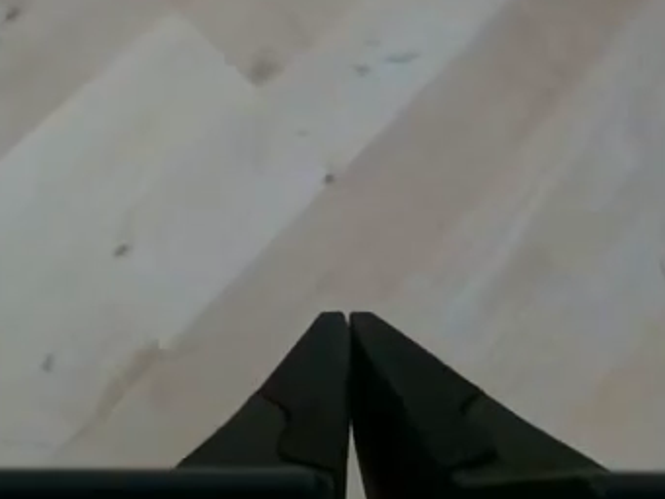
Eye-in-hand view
The point at (591,137) sits 28.4 centimeters from the camera.
The point at (272,191) appears at a camera distance of 24.4 centimeters.
The segment joining the point at (240,234) and the point at (205,451) has a length of 18.0 centimeters.
Of the point at (435,232) and the point at (205,451), the one in front from the camera's view is the point at (205,451).
The vector from the point at (435,232) to the point at (297,330) has a length of 6.9 centimeters.
The photo places the point at (153,223) at a depth of 23.1 centimeters.
Relative to the camera, the point at (240,234) sits at a depth of 23.9 centimeters.
